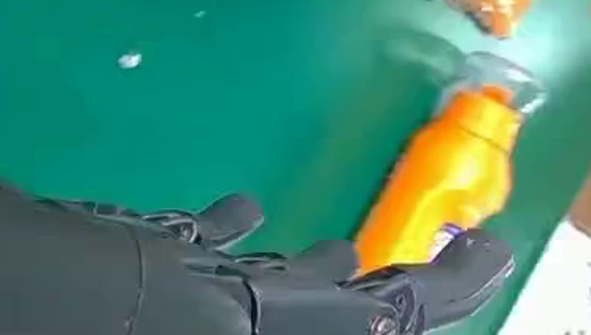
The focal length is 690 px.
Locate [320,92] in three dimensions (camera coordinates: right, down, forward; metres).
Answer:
(0.016, -0.046, 0.415)

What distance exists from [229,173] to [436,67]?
178 mm

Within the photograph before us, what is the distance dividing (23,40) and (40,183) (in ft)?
0.226

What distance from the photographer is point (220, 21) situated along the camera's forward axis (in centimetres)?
34.1

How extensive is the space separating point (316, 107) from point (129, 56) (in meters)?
0.135

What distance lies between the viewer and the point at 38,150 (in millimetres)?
311

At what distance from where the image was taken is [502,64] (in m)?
0.526

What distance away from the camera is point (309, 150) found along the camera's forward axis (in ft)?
1.416

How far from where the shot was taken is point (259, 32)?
36.1 centimetres

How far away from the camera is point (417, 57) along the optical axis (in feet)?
1.523

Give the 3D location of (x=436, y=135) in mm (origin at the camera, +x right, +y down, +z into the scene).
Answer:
(96, -22, 461)

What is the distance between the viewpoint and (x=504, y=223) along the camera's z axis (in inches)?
27.20

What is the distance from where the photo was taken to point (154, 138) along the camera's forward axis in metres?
0.350

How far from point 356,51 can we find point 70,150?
18.1 cm

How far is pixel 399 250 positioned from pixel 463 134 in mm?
88

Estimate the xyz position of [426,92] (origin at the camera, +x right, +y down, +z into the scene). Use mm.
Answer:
(95, -54, 489)

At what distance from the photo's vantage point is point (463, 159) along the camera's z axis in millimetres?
453
